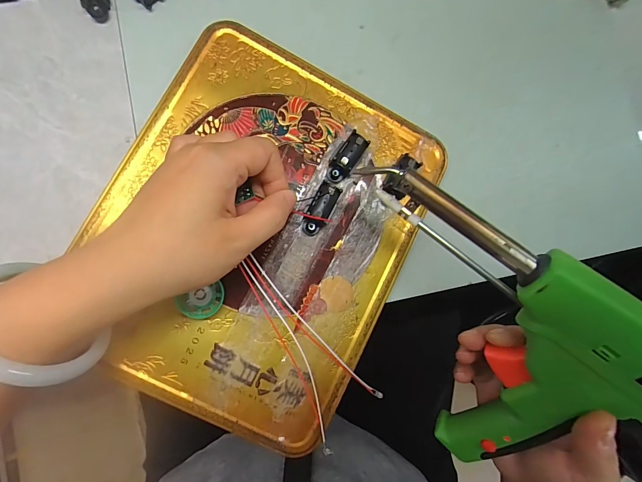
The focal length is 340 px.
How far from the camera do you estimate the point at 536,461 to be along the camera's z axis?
0.202 m

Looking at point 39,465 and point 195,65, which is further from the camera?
point 39,465

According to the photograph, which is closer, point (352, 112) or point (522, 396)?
point (522, 396)

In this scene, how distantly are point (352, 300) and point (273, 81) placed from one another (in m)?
0.160

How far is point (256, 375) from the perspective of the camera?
0.698 feet

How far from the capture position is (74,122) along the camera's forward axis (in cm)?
22.3

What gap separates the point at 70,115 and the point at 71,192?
51mm

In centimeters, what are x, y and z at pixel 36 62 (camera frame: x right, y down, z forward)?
(-18.7, -11.8, 22.2)

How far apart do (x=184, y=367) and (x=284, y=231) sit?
0.105m

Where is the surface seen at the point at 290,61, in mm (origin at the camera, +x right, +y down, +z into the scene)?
(-21, -126, 236)

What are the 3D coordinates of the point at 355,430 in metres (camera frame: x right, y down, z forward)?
(0.037, 0.203, 0.362)

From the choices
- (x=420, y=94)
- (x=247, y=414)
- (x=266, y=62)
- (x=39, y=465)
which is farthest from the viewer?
(x=39, y=465)

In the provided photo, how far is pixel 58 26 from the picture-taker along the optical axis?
0.227 metres

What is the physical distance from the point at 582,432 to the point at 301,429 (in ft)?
0.497

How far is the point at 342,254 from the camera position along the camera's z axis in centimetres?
22.9

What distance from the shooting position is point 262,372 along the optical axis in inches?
8.41

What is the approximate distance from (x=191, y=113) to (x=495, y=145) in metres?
0.367

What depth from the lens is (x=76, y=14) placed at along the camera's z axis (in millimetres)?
229

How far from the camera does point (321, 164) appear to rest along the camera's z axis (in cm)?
23.1

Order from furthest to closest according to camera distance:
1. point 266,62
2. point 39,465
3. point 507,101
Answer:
point 39,465
point 507,101
point 266,62

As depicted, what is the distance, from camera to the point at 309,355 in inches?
8.60

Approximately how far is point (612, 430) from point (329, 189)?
187mm

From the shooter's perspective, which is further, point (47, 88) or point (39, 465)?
point (39, 465)
